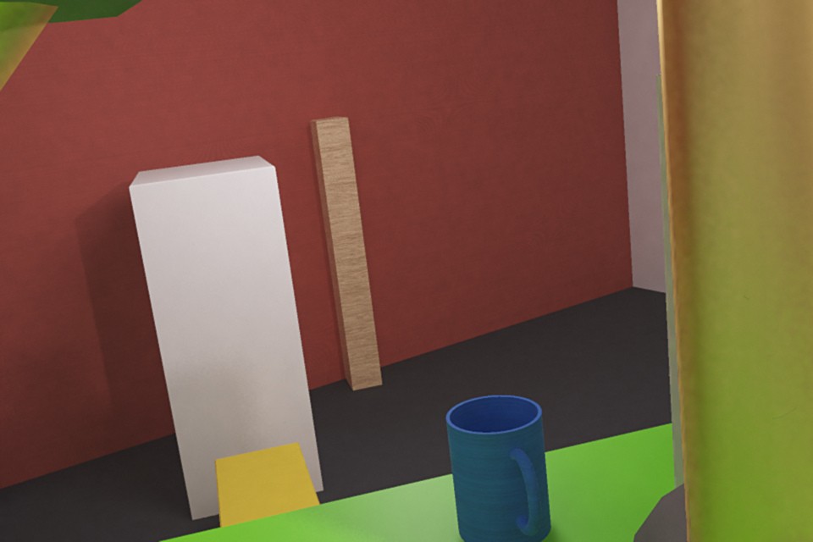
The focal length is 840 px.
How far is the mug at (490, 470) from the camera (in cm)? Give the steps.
Physical size ~ 8.1 cm
Opposite edges: (452, 474), (545, 466)
Apparent size = sqrt((545 - 452)**2 + (474 - 466)**2) = 93 px
Depth = focal length * physical size / apparent size = 840 * 8.1 / 93 = 73.2 cm
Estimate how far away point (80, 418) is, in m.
3.352
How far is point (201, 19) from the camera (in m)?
3.397
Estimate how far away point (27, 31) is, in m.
0.249
